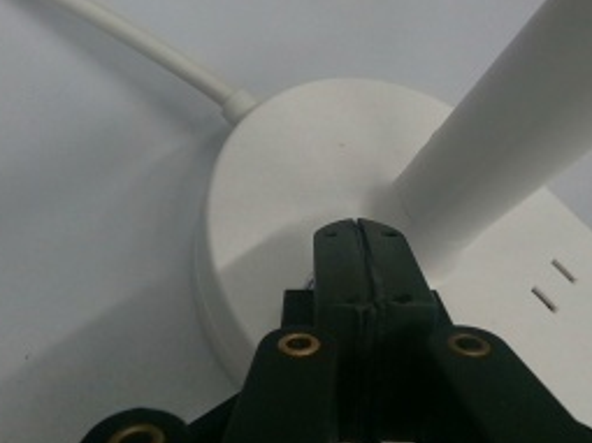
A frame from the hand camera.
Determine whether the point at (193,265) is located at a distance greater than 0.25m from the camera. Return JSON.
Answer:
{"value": false}
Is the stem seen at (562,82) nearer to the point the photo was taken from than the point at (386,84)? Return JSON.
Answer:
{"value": true}
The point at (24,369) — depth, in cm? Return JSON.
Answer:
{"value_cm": 11.5}
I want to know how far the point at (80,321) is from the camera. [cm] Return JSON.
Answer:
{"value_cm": 12.3}
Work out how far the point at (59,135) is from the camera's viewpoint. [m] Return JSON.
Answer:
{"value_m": 0.145}
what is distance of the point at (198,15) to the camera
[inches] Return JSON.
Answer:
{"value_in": 7.2}
